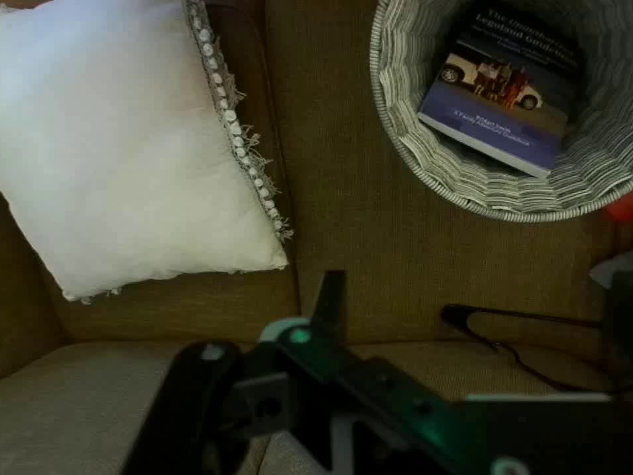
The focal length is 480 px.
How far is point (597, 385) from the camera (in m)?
0.740
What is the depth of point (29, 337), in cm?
96.9
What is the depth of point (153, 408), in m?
0.092
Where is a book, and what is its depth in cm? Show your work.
Location: (500, 99)
Edges: (447, 56), (570, 112)
Apparent size = sqrt((570 - 447)^2 + (112 - 56)^2) = 135 px
Physical size ≈ 17.1 cm
Distance from the camera = focal length * physical size / apparent size = 480 * 17.1 / 135 = 60.8 cm
